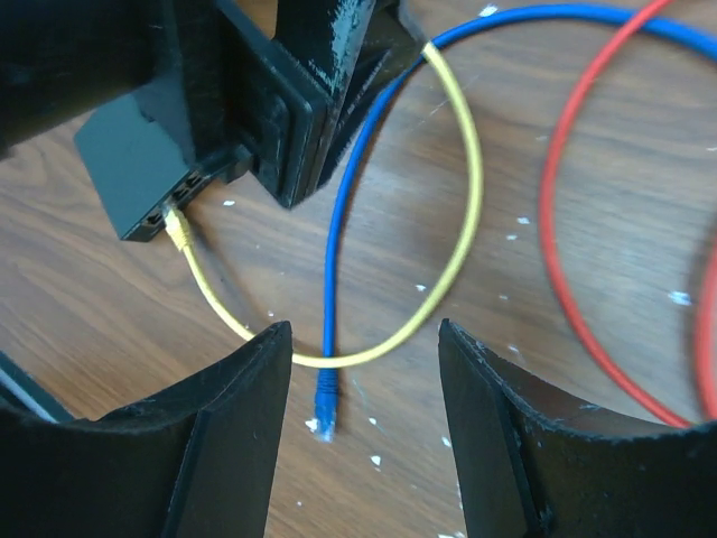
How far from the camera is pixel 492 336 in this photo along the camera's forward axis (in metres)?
0.242

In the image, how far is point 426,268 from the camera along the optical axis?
10.13 inches

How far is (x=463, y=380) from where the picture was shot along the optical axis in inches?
4.23

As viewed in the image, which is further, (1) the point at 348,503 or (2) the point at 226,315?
(2) the point at 226,315

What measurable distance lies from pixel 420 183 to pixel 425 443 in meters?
0.152

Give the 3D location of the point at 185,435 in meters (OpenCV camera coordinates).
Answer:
(-0.026, 0.023, 0.063)

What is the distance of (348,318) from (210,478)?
0.669ft

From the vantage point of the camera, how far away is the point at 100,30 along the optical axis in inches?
3.14

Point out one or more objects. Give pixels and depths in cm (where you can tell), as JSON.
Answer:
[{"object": "yellow cable", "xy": [474, 203]}, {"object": "black switch", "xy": [134, 167], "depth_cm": 31.4}]

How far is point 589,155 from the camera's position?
8.85 inches

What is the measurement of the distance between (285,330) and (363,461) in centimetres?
16.7

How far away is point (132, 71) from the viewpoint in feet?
0.296

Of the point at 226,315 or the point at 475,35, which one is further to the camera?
the point at 226,315

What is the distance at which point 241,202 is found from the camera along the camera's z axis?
309 millimetres

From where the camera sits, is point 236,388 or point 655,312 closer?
point 236,388

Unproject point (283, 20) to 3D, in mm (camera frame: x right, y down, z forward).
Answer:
(-18, -55, 94)

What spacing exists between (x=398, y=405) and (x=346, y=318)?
0.061 m

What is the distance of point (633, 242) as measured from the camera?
0.217m
